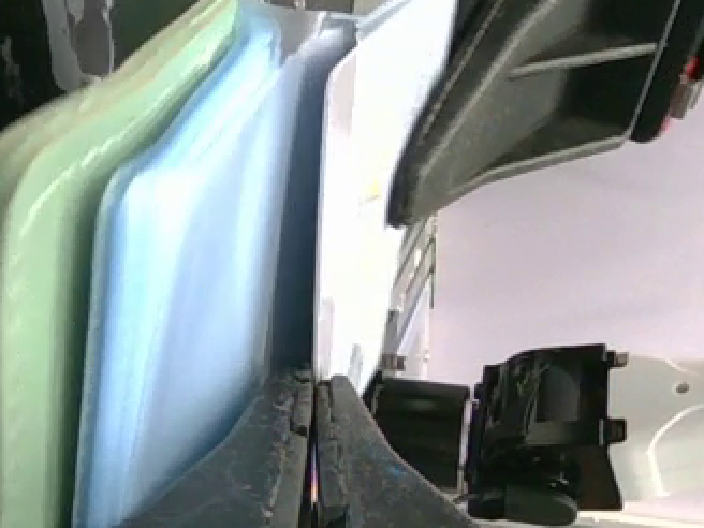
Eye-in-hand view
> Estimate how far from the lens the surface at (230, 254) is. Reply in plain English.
The camera is 4.6 in from the surface at (230, 254).
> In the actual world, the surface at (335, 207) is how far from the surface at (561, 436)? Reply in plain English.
Best guess: 14.5 in.
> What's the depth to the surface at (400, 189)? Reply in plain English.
I'd estimate 6.8 in.
